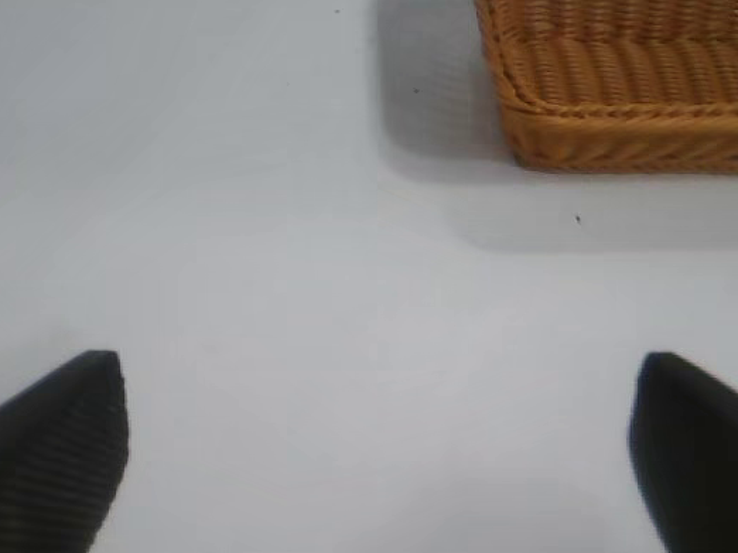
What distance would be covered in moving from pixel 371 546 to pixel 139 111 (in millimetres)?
285

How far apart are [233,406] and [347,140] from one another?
0.178m

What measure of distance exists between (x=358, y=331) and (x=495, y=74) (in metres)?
0.154

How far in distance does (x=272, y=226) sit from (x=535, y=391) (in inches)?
6.44

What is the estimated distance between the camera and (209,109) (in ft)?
1.464

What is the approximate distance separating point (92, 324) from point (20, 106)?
0.531 feet

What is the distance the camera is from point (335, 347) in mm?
364

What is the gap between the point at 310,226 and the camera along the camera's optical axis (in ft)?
1.323

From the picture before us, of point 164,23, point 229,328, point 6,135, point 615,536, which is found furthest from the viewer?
point 164,23

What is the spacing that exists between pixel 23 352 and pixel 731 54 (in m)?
0.473

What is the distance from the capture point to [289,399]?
0.349m

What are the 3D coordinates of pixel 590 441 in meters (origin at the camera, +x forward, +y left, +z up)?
(0.345, -0.103, -0.077)

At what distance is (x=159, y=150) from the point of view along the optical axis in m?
0.426

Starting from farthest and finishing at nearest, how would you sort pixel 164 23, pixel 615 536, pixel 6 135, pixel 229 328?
pixel 164 23 > pixel 6 135 > pixel 229 328 > pixel 615 536

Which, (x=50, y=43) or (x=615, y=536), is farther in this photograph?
(x=50, y=43)

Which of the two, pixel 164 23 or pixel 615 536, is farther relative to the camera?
pixel 164 23

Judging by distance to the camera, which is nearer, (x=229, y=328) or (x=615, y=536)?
(x=615, y=536)

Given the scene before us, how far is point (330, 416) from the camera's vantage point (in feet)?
1.133

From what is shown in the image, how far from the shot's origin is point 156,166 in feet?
1.379

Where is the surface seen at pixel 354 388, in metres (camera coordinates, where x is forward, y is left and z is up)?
(0.353, 0.007, -0.053)

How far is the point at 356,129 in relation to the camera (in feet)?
1.464

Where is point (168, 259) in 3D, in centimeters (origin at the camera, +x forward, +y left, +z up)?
(38.7, 10.5, 0.9)

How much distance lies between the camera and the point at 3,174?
0.411m
